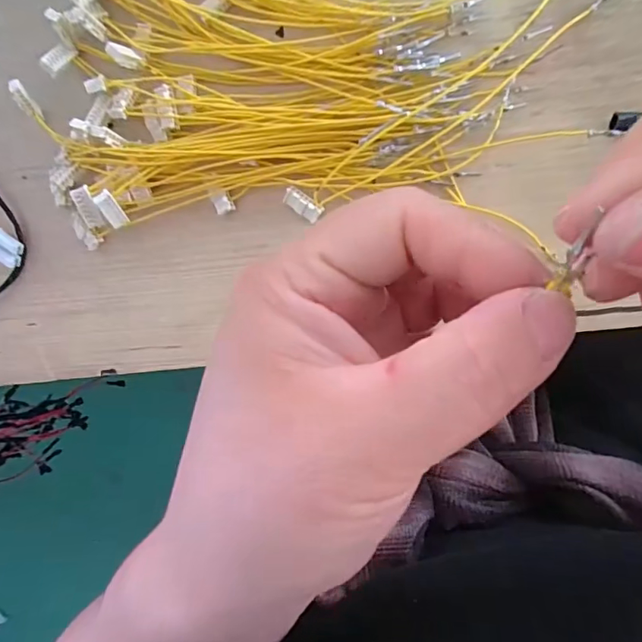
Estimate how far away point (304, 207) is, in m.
0.231
